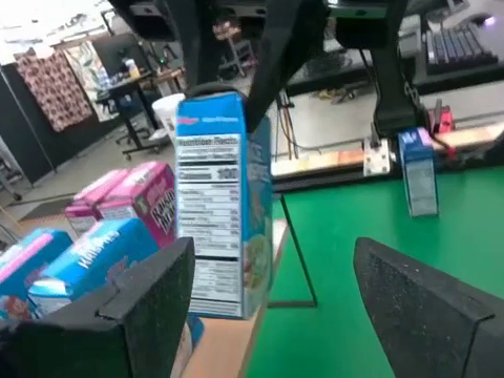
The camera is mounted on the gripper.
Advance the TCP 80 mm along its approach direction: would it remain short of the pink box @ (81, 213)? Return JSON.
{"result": true}
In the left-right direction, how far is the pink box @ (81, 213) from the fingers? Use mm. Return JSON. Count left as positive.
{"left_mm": 162}
